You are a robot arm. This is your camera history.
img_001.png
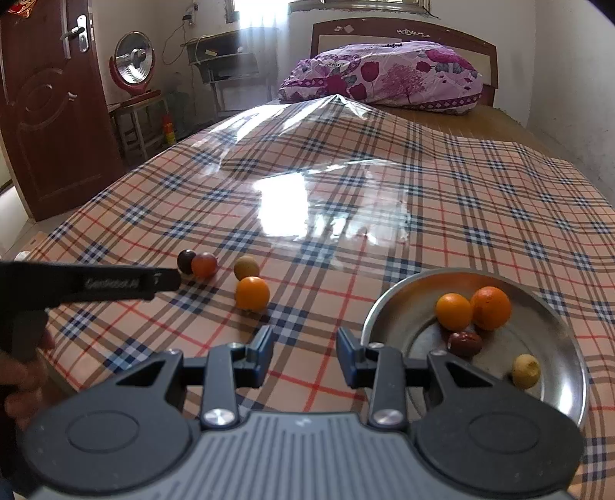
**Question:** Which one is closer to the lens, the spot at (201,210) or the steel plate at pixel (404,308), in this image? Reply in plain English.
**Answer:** From the camera's viewpoint, the closer of the spot at (201,210) and the steel plate at pixel (404,308) is the steel plate at pixel (404,308).

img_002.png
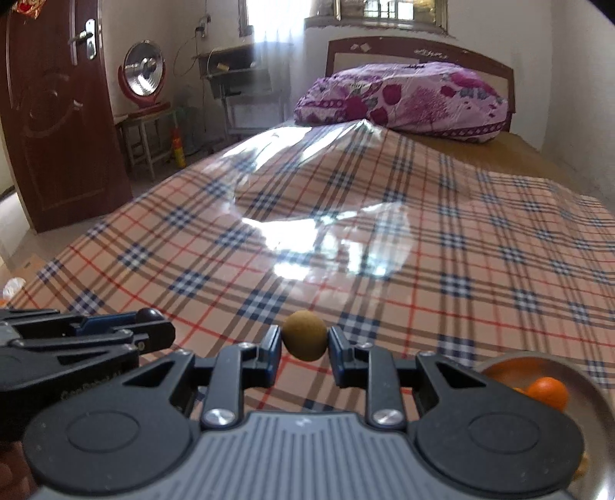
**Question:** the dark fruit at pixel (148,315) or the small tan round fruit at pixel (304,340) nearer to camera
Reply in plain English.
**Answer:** Of the small tan round fruit at pixel (304,340) and the dark fruit at pixel (148,315), the one nearer the lens is the small tan round fruit.

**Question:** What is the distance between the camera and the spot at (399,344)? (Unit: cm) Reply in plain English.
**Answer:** Looking through the camera, the spot at (399,344) is about 24.8 centimetres away.

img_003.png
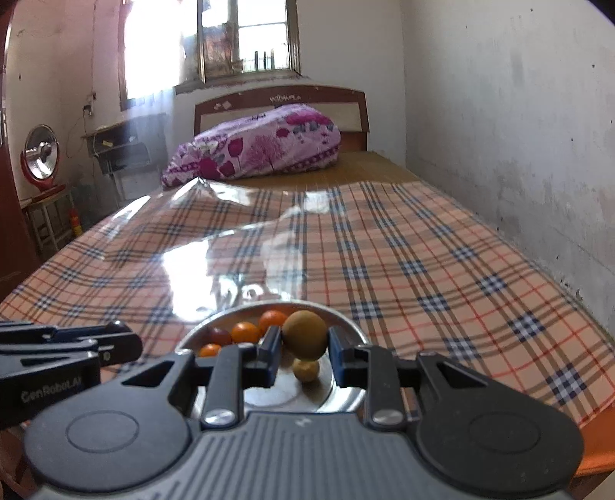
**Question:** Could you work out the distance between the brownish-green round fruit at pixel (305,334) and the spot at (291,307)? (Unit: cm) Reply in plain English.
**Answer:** The real-world distance between the brownish-green round fruit at pixel (305,334) and the spot at (291,307) is approximately 22.6 centimetres.

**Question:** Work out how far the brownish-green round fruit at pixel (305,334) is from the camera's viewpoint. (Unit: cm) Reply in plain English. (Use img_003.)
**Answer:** The scene depth at the brownish-green round fruit at pixel (305,334) is 13.1 centimetres.

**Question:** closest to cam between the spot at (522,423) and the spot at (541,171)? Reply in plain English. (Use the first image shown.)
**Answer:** Between the spot at (522,423) and the spot at (541,171), the one that comes first in depth is the spot at (522,423).

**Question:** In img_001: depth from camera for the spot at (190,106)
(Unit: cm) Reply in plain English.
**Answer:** Measured from the camera, the spot at (190,106) is 184.6 centimetres away.

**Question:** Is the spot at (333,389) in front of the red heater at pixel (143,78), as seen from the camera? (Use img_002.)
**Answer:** yes

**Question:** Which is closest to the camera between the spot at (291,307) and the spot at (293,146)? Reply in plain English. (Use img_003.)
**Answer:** Of the spot at (291,307) and the spot at (293,146), the camera is closer to the spot at (291,307).

